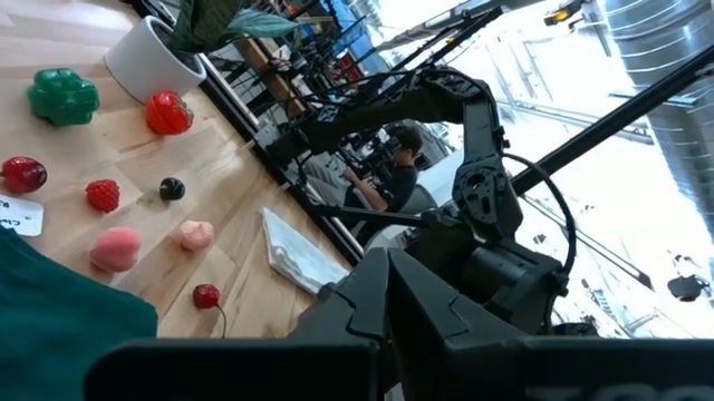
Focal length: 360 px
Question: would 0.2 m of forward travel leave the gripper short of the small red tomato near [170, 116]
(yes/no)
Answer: yes

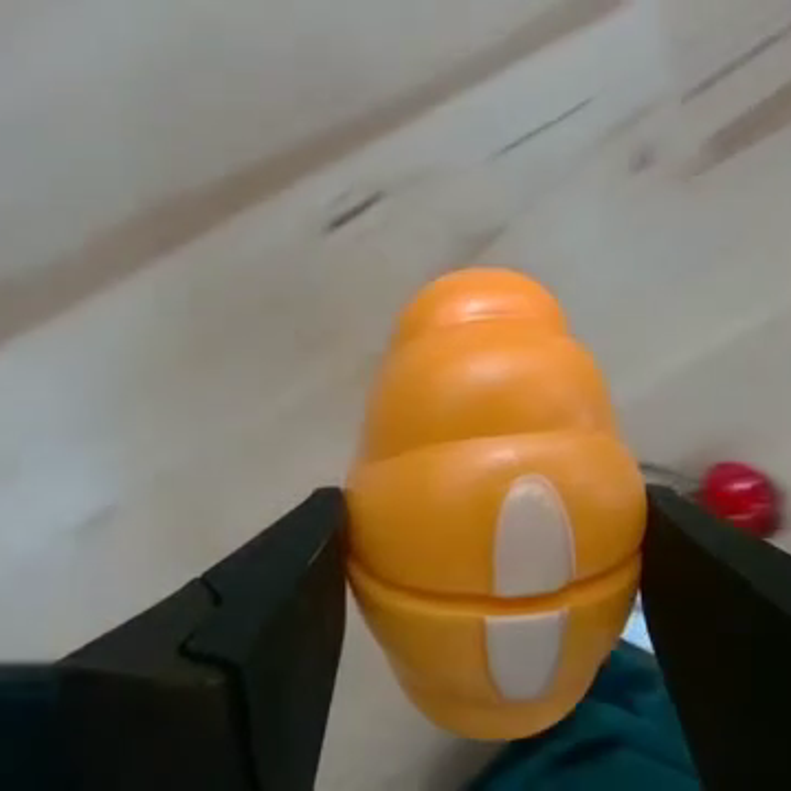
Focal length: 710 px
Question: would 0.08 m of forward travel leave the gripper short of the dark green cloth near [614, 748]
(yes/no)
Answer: no

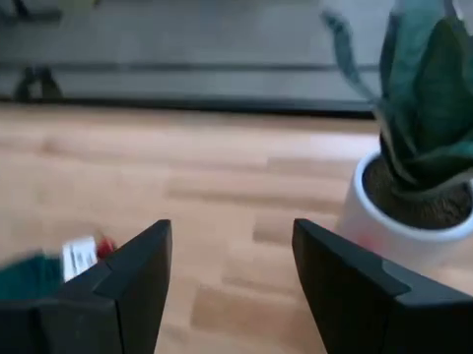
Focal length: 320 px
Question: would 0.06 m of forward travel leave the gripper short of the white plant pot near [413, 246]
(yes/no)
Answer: yes

